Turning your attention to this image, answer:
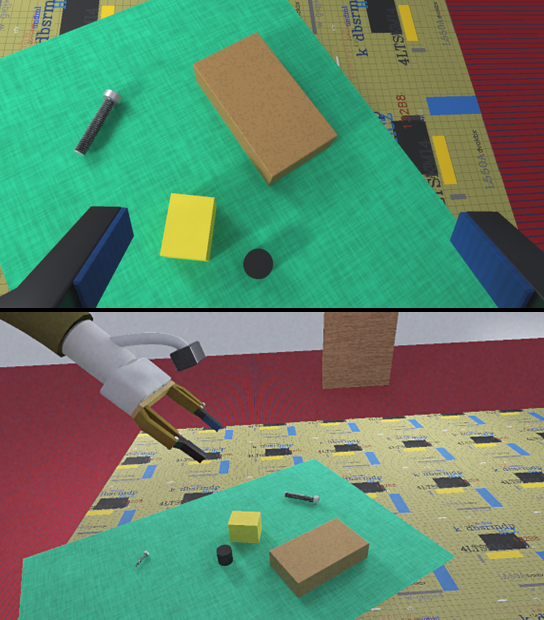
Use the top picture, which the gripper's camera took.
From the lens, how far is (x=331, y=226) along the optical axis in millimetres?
329

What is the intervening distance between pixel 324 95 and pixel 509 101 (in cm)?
120.0

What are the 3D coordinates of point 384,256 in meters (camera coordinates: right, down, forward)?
(0.110, 0.101, 0.325)

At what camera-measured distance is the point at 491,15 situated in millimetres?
1394

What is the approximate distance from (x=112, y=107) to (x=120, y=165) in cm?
6.3

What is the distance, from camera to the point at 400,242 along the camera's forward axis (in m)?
0.332

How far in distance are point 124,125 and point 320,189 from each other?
0.710 feet

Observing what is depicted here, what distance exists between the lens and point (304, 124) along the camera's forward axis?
0.328 metres

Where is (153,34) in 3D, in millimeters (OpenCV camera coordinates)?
(-138, -140, 384)

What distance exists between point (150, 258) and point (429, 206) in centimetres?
28.6

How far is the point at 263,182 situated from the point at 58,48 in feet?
0.909

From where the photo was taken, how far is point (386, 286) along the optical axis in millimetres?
315

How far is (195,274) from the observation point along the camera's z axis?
29.9cm

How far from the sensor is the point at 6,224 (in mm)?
295

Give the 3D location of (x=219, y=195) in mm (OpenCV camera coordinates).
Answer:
(-54, 43, 327)

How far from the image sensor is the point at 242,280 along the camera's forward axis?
302 millimetres

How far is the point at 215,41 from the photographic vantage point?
15.36 inches
